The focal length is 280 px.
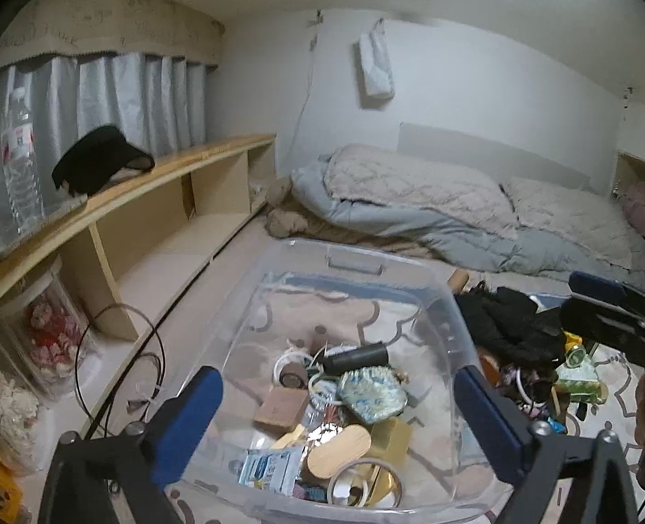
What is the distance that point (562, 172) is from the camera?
103.4 centimetres

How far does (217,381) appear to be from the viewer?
0.102 meters

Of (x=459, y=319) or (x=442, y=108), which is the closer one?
(x=459, y=319)

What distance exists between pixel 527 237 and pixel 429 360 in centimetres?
66.8

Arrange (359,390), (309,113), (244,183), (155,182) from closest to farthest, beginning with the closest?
(359,390) → (155,182) → (244,183) → (309,113)

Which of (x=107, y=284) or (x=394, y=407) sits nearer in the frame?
(x=394, y=407)

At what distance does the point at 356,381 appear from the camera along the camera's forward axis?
1.263ft

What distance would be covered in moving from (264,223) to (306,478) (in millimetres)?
906

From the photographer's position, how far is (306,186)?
0.829 meters

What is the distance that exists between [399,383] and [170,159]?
730 mm

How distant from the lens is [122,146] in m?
0.386

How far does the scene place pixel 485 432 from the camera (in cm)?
7.0

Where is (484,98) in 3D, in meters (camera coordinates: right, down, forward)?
(0.729, -0.783, 0.980)

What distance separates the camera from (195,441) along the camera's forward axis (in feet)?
0.253

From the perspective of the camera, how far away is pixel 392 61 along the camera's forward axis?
0.982 metres

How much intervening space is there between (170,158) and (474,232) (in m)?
0.939

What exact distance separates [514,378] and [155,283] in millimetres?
799

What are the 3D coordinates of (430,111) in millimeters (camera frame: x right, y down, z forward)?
(473, -692, 1069)

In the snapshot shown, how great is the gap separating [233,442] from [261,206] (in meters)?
0.955

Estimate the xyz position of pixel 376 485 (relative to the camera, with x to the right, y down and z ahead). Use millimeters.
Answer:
(60, 256, 244)

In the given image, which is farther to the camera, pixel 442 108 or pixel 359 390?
pixel 442 108

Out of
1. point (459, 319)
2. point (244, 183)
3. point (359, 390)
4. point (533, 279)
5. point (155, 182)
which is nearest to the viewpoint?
point (459, 319)

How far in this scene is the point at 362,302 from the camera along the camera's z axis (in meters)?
0.611
